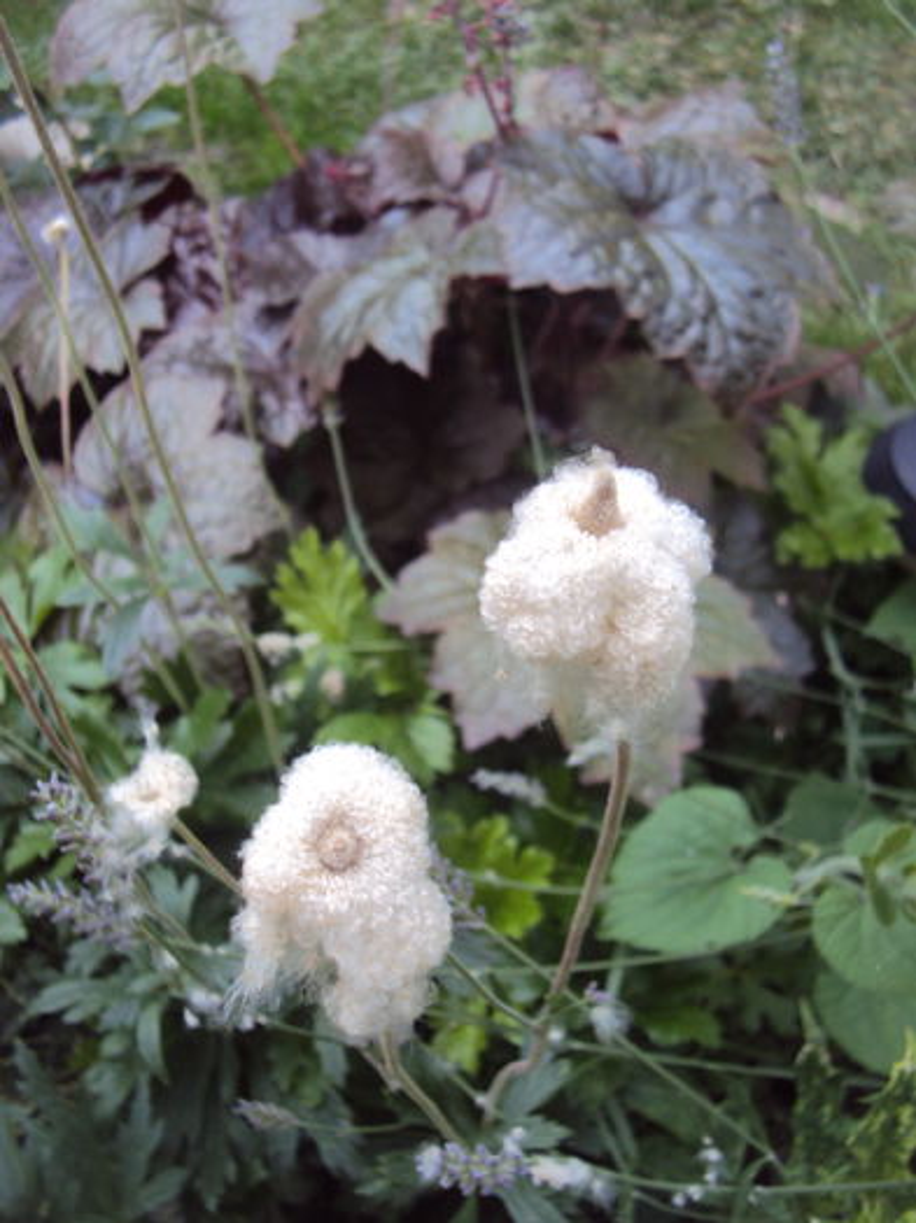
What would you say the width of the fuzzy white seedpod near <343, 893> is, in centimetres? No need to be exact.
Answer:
That'd be about 3 centimetres.
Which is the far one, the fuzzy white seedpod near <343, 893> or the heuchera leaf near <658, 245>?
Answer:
It's the heuchera leaf.
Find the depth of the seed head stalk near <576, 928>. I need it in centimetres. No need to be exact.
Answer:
About 35 centimetres.
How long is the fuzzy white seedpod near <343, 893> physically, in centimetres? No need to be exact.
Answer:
around 5 centimetres
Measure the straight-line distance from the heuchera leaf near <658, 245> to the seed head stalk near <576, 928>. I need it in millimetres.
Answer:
approx 272 millimetres
